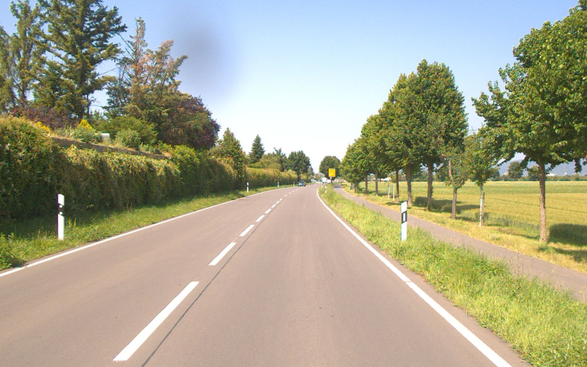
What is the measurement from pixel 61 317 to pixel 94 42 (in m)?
39.2

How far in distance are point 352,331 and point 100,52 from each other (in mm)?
38508

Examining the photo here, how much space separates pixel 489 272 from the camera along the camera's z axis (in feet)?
30.6

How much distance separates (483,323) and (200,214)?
2097 cm

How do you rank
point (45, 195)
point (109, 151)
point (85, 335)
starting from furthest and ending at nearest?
point (109, 151), point (45, 195), point (85, 335)

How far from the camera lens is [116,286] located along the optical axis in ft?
29.4

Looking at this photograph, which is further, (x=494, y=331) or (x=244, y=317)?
(x=244, y=317)

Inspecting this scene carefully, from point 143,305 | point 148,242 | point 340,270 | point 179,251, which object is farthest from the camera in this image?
point 148,242

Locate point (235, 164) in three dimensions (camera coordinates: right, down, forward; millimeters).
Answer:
(-6589, -2103, 68659)

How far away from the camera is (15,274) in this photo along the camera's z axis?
10.1 m

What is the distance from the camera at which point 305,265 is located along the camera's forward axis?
11.1 metres

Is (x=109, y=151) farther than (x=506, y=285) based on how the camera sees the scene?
Yes

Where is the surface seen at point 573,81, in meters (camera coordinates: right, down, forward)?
(7.51, -2.61, 15.98)

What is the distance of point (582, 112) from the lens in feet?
52.5

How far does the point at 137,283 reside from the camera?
913 cm

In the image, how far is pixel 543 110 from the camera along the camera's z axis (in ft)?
56.4

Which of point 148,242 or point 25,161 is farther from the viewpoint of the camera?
point 25,161

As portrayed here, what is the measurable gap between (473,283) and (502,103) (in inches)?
699

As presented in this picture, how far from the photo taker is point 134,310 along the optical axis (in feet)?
23.7

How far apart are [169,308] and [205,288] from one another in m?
1.39

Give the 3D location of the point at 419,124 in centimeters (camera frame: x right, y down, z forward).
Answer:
(953, -426, 4537)

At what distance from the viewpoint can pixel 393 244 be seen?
13.4 metres

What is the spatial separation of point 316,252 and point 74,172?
30.9ft
